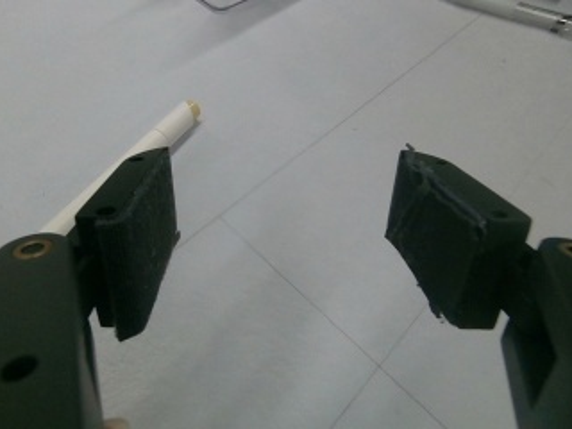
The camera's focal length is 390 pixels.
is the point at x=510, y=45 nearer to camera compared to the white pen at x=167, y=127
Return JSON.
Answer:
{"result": false}
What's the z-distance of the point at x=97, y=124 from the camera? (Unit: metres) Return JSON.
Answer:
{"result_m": 0.199}
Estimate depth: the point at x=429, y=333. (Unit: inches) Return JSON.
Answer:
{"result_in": 6.4}
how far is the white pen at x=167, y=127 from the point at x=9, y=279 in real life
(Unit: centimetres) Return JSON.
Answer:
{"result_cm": 13.7}
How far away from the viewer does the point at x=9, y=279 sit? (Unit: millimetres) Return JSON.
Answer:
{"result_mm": 65}
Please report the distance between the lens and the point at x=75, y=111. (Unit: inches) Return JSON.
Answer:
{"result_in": 8.0}
